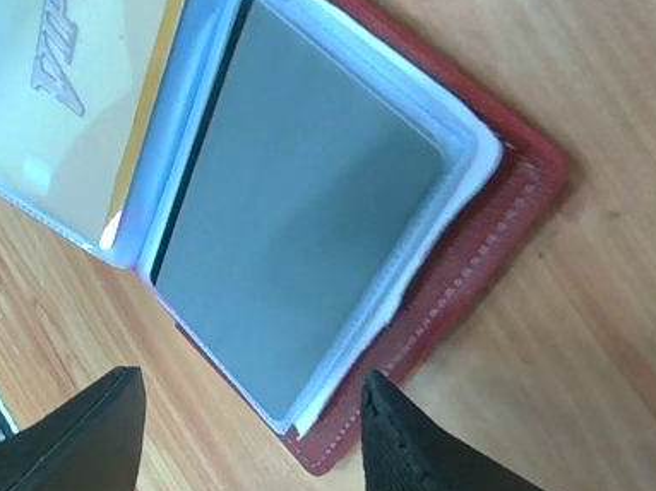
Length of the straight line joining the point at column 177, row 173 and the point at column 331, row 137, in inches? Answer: 1.8
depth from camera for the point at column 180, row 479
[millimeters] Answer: 235
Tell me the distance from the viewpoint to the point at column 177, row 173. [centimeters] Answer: 17.3
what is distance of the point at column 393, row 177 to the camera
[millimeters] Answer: 137
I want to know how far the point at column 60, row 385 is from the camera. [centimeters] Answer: 26.8
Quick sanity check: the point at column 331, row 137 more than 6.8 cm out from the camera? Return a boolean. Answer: true
